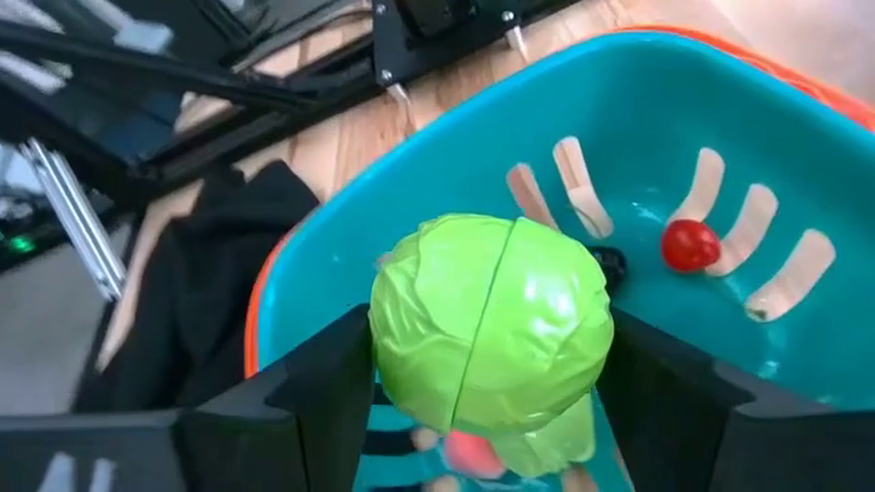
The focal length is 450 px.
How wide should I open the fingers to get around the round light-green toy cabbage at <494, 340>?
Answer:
That'd be about 4.8 cm.
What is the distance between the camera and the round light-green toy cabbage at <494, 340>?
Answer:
It's roughly 8.0 cm from the lens.
